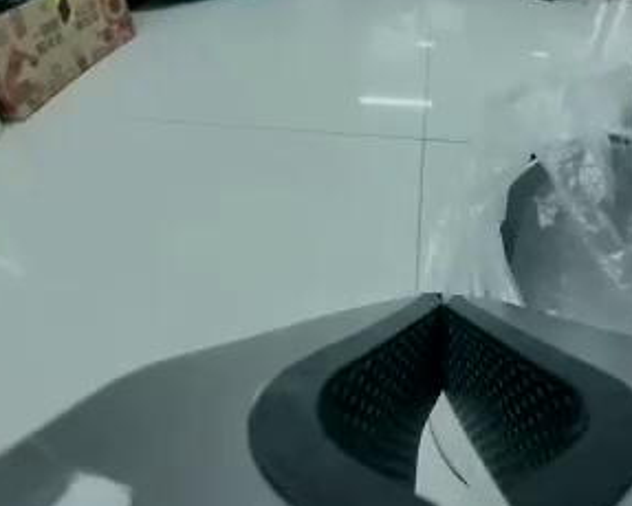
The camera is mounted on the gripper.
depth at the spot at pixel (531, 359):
7.1 cm
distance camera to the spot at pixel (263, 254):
53.8 cm
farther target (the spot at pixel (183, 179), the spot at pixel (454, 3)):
The spot at pixel (454, 3)
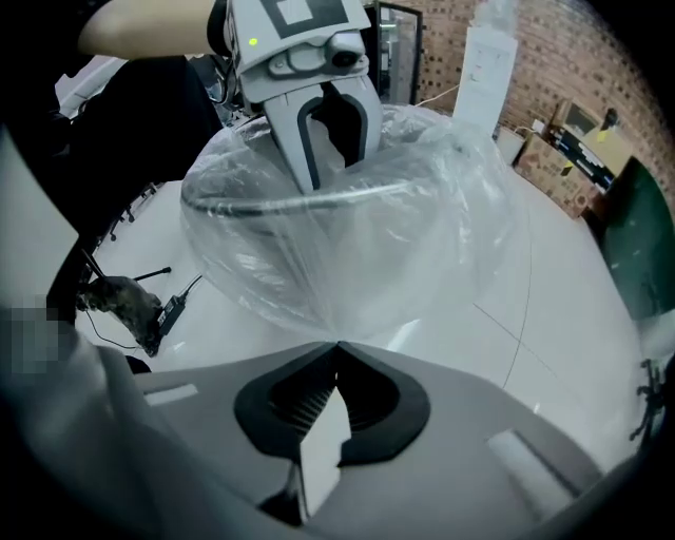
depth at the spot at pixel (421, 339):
28.7 cm
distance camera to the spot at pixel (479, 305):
30.1 cm
